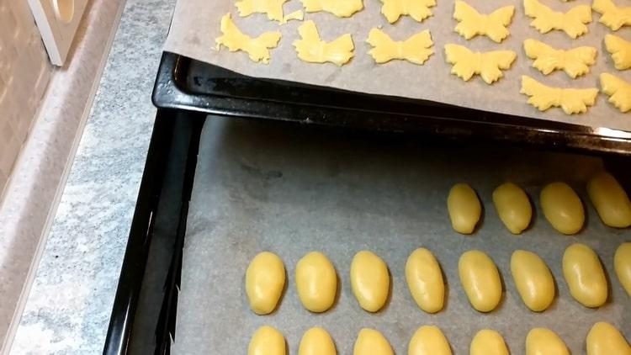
the oval dough piece at pixel 585,275 overall length: 2 inches
the yellow dough at pixel 559,58 camera range: 28 inches
camera depth of the dough cutout shape at pixel 558,97: 27 inches
estimated depth of the oval dough piece at pixel 585,275: 31 inches
